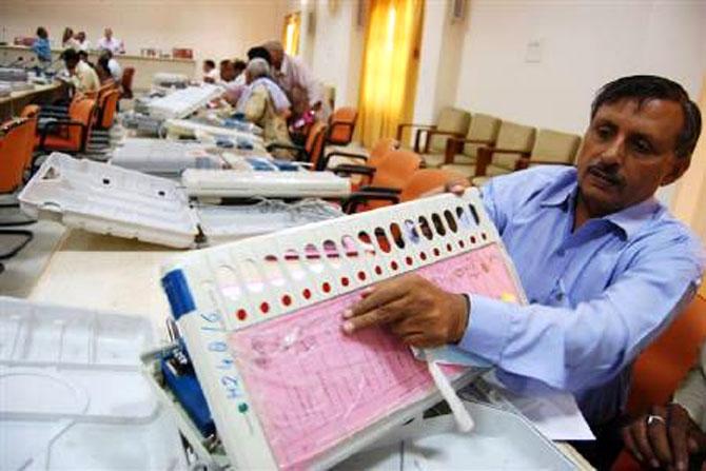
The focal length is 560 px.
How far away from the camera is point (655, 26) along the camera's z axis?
3.54 meters

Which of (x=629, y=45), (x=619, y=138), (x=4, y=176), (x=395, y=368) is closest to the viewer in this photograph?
(x=395, y=368)

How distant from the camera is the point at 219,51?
45.8 feet

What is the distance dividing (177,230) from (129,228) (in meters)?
0.13

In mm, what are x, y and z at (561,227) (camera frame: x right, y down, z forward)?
(433, -18, 1174)

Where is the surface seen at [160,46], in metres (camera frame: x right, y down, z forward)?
(-4.65, -4.56, 13.64)

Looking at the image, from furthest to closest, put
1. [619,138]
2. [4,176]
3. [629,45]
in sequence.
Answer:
[629,45] > [4,176] > [619,138]

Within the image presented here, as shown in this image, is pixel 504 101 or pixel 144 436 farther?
pixel 504 101

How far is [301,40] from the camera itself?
12.0 m

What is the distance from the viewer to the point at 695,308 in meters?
1.16

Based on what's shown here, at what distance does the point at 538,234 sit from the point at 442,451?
23.6 inches

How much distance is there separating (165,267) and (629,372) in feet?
3.20

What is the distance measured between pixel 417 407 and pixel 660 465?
45 centimetres

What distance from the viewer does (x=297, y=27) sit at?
1262 cm

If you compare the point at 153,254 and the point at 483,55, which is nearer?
the point at 153,254

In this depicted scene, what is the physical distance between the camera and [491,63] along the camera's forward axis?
19.1ft

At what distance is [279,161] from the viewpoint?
2686 mm

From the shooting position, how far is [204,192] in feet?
6.18

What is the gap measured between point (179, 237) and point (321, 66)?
9841 mm

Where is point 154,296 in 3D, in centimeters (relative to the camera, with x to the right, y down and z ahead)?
(-48, 15, 136)

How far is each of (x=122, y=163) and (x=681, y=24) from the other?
3270 mm

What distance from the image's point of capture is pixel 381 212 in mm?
801

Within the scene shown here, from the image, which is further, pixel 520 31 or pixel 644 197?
pixel 520 31
